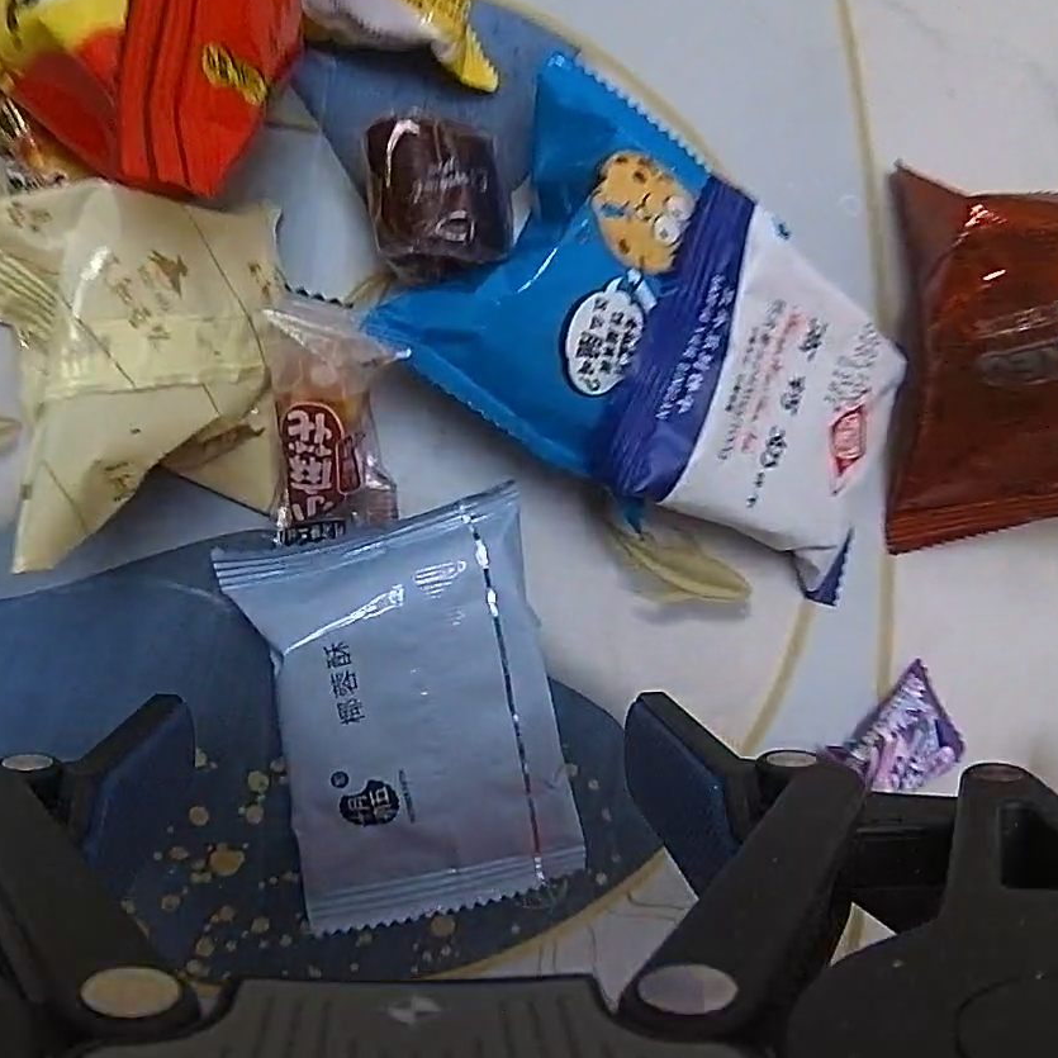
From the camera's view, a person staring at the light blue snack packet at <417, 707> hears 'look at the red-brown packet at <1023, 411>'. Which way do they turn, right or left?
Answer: right
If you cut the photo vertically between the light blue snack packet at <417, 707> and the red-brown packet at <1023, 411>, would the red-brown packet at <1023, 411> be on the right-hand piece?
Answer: yes
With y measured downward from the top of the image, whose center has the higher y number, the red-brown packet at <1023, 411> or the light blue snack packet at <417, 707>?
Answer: the light blue snack packet
